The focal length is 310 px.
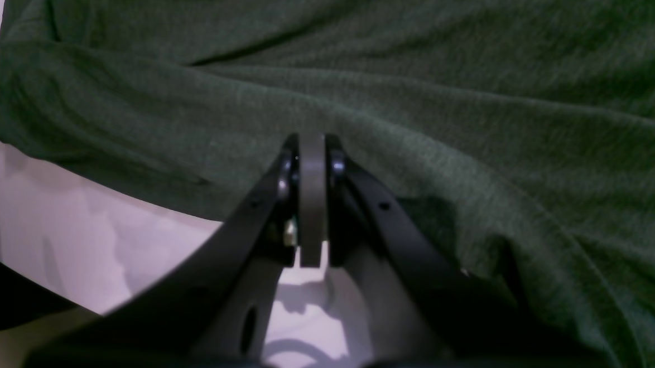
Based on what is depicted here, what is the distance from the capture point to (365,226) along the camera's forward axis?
80mm

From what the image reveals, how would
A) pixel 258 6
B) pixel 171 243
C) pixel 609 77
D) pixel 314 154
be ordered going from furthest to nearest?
pixel 171 243, pixel 258 6, pixel 609 77, pixel 314 154

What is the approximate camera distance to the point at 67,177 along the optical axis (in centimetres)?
27.7

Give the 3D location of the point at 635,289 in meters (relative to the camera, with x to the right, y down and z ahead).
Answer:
(0.153, 0.053, 0.154)

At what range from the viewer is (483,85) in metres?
0.155

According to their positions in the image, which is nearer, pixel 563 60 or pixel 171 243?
pixel 563 60

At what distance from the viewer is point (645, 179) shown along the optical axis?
14.6 cm

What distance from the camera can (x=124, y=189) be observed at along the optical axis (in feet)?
0.839

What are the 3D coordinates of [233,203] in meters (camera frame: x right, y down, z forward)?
(-0.069, 0.014, 0.221)

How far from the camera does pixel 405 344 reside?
0.203 feet

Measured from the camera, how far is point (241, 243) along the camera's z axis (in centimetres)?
7.0

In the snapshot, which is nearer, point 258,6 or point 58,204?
point 258,6

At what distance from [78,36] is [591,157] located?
13.93 inches

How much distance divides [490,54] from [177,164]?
209 mm

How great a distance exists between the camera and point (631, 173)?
147 mm

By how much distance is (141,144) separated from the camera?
9.06 inches

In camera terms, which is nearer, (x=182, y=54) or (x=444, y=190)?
(x=444, y=190)

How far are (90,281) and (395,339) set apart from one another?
33.1 centimetres

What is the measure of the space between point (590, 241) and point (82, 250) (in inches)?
15.27

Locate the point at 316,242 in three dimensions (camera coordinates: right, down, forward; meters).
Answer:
(-0.004, 0.019, 0.097)

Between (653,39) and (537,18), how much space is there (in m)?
0.047

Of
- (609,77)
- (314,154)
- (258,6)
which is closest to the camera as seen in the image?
(314,154)

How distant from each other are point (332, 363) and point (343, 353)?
0.041ft
